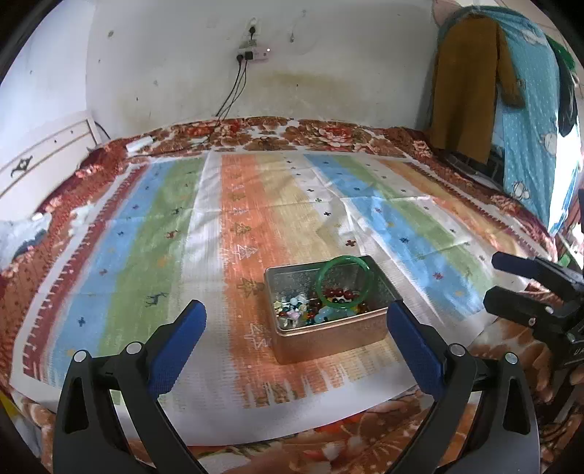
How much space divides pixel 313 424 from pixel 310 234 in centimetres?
33.3

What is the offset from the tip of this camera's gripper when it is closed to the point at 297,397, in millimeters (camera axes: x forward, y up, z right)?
(62, -127, 2)

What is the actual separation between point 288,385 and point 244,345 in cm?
7.1

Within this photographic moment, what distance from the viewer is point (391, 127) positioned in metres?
1.219

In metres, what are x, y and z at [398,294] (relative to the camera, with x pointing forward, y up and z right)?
(0.230, -0.060, 0.115)

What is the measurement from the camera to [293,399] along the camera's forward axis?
0.625 ft

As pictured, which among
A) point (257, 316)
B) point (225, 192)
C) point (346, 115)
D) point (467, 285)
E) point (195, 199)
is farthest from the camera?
point (346, 115)

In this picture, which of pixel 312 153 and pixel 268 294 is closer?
pixel 268 294

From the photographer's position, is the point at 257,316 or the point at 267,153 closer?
the point at 257,316

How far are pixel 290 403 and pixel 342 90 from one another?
4.457ft

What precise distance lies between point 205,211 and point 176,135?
0.756 metres

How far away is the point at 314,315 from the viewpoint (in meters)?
0.268

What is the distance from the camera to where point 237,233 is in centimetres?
41.8

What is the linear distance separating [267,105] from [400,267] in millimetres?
1066

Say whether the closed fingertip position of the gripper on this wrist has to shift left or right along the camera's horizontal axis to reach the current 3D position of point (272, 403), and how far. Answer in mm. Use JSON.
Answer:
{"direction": "left", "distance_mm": 24}

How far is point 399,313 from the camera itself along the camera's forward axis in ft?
0.314

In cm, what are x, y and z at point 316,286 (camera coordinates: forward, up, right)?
(27.3, -5.6, 2.5)

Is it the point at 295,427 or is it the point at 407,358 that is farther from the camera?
the point at 295,427

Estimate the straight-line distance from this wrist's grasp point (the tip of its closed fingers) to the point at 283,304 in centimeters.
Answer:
16.7

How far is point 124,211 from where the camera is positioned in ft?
1.444

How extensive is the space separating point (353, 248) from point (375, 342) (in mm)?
192

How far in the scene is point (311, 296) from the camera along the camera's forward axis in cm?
29.3

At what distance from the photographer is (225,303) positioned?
11.18 inches

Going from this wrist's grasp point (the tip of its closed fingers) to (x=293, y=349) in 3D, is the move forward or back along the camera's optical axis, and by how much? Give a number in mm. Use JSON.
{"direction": "forward", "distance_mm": 75}

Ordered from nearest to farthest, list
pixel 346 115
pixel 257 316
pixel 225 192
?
pixel 257 316, pixel 225 192, pixel 346 115

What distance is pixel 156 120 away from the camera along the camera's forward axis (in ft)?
2.963

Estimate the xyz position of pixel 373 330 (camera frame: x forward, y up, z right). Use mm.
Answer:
(227, -100, 86)
